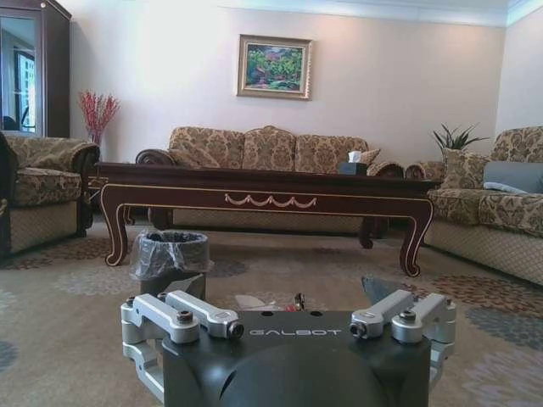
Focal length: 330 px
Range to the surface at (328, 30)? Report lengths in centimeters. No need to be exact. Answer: 360
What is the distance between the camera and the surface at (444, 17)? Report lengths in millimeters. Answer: 3662
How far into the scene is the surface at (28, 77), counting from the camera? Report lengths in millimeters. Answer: 3170
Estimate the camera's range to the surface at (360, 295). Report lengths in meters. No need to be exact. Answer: 1.40
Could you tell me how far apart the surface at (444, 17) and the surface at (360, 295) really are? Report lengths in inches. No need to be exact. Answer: 146
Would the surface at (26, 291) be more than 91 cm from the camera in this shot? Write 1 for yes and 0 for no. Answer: 1
